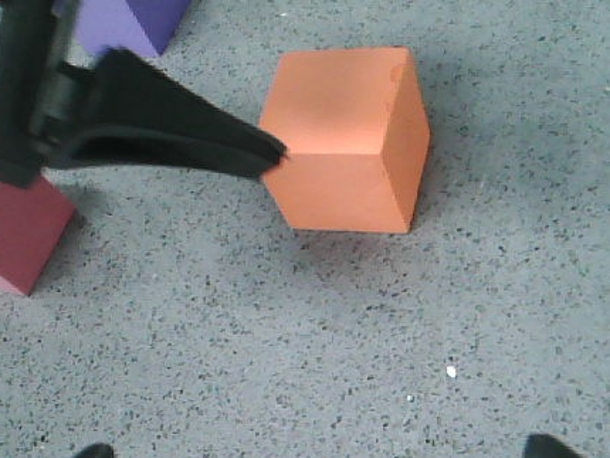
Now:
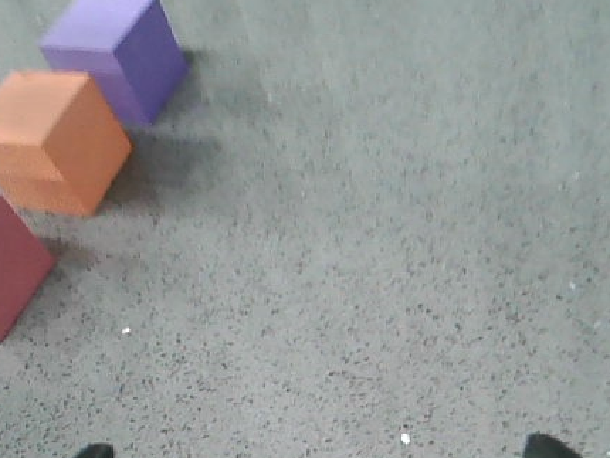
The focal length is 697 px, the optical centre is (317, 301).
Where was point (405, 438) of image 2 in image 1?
[451, 371]
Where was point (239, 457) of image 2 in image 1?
[279, 399]
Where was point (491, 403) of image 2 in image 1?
[542, 329]
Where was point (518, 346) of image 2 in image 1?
[569, 266]
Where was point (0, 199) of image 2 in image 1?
hidden
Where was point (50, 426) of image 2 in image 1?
[86, 377]
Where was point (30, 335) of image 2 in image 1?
[57, 286]
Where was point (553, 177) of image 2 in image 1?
[601, 76]
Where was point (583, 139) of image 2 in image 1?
out of view
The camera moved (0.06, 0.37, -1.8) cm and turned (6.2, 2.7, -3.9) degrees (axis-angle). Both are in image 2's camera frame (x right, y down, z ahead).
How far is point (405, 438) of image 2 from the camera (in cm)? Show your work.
Same point in image 1: (451, 371)
Lens distortion: small
Without the rotation = (451, 371) rotated by (-6.2, -2.7, 3.9) degrees = (412, 455)
Parallax in y = 455 − 438 = 17 px
Pixels from centre = 455 − 301 = 154 px
Depth = (focal length × move down − pixels from centre × move ahead) ÷ parallax = (697 × 0.37 − 154 × (-1.8)) ÷ 17 = (257.89 − (-277.2)) ÷ 17 = 535.09 ÷ 17 = 31.5 cm
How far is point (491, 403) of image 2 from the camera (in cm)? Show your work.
Same point in image 1: (542, 329)
Lens distortion: small
Without the rotation = (542, 329) rotated by (-6.2, -2.7, 3.9) degrees = (504, 418)
Parallax in y = 418 − 403 = 15 px
Pixels from centre = 418 − 301 = 117 px
Depth = (focal length × move down − pixels from centre × move ahead) ÷ parallax = (697 × 0.37 − 117 × (-1.8)) ÷ 15 = (257.89 − (-210.6)) ÷ 15 = 468.49 ÷ 15 = 31.2 cm
